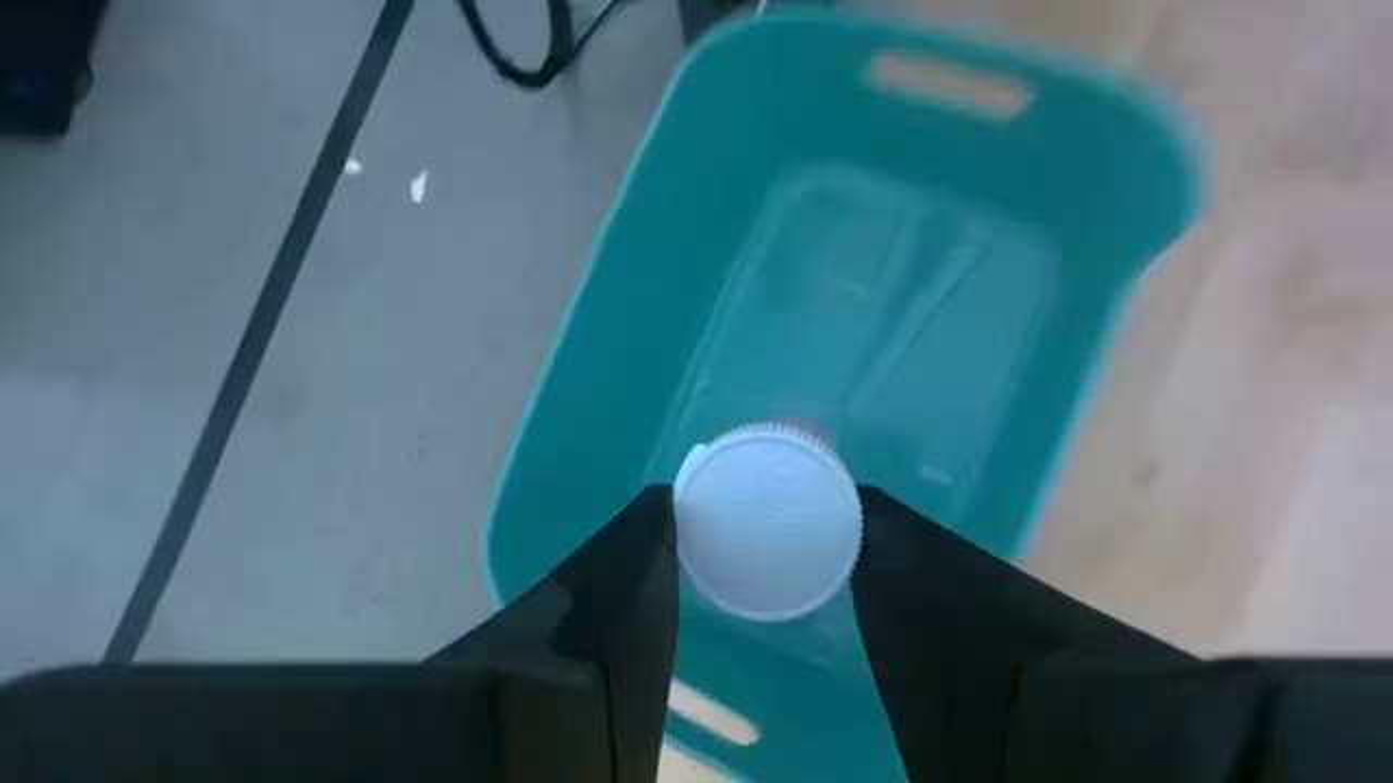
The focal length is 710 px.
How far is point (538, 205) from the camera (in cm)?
127.9
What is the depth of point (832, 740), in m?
0.22
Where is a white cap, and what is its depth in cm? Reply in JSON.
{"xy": [767, 496], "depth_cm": 9.9}
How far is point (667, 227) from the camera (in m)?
0.21
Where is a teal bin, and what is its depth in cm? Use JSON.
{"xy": [906, 199], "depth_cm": 24.9}
